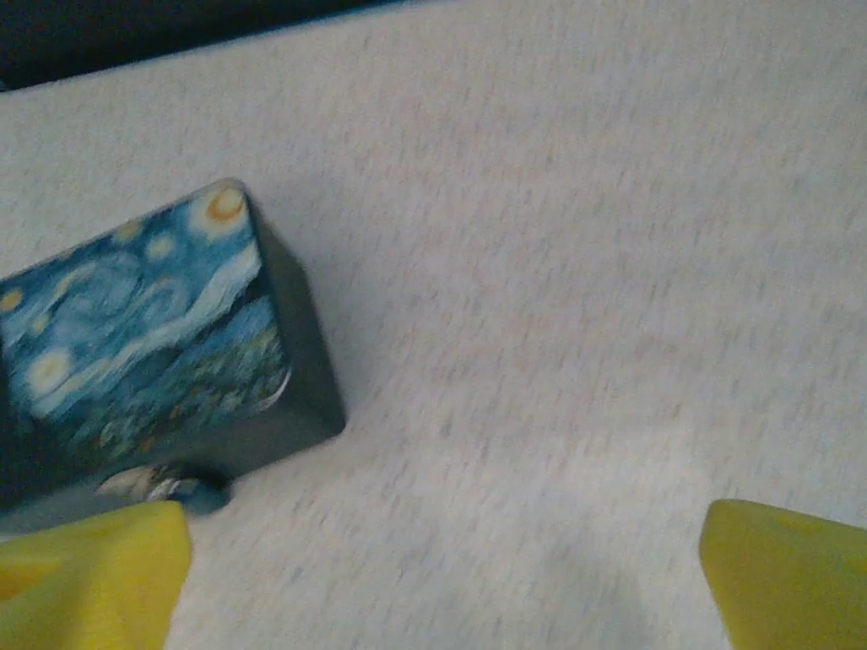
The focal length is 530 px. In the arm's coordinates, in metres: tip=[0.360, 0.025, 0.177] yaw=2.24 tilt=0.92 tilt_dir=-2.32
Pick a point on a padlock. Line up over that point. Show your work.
Padlock: pixel (203, 489)
Where the gripper would land: (516, 560)
Gap right in the picture ≈ -0.150 m
Gap up in the picture ≈ 0.033 m
Picture right, in the arm's axes = (cos(yaw), sin(yaw)) = (cos(2.24), sin(2.24)) = (-0.620, 0.784)
Picture up, in the arm's axes = (-sin(yaw), cos(yaw)) = (-0.784, -0.620)
Move = gap right × picture right + gap up × picture up = -0.150 × (-0.620, 0.784) + 0.033 × (-0.784, -0.620) = (0.067, -0.138) m
Target = tip + move = (0.360, 0.025) + (0.067, -0.138) = (0.427, -0.113) m
Length of the move = √(0.067² + (-0.138)²) = 0.153 m
Lined up to begin with (within 0.02 m)? 0.153 ≥ 0.02, so no
